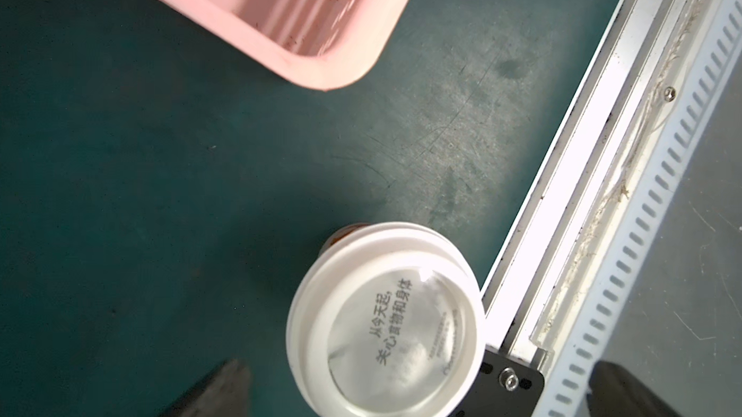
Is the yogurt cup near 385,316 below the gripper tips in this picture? No.
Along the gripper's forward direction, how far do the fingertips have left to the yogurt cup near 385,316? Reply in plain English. Along the tool axis, the yogurt cup near 385,316 sits beyond the tool tip by 1.1 in.
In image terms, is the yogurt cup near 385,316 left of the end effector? yes
